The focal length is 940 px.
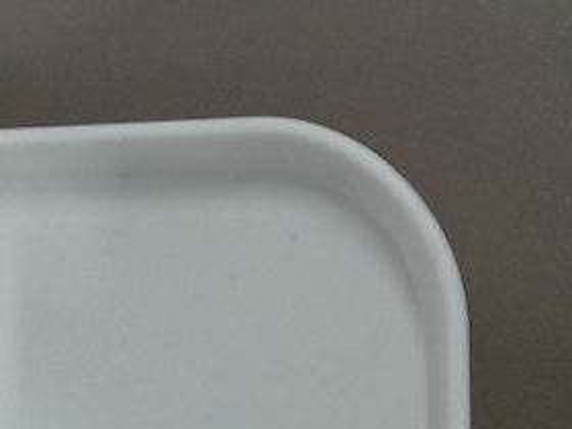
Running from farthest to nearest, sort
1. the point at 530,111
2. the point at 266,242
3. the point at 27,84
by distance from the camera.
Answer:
the point at 27,84
the point at 530,111
the point at 266,242

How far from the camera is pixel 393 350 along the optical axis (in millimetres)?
161

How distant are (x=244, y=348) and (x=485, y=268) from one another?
5.7cm

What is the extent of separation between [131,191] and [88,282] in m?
0.02

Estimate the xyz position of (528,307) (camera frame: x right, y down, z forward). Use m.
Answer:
(0.050, 0.019, 0.191)

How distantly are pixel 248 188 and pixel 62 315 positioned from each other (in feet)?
0.13

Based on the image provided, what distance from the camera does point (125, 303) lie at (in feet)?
0.56

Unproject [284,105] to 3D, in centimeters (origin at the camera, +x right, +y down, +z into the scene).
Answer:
(0.0, -2.4, 20.6)

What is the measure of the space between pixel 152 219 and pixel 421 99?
6.3cm

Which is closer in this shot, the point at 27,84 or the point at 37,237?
the point at 37,237

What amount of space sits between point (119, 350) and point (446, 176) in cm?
7.4

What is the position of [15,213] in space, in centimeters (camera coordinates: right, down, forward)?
(-4.9, 0.0, 17.7)

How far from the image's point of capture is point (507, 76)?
0.19m

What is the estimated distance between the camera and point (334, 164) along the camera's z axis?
0.16 metres

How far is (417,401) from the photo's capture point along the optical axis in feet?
0.52

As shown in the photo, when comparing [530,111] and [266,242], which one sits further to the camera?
[530,111]

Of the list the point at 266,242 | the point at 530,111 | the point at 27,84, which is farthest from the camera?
the point at 27,84

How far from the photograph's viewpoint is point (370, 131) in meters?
0.20

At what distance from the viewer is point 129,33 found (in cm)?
21.6

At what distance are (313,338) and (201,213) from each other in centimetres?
3.0

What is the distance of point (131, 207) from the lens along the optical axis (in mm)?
173

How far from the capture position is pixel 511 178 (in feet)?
0.63
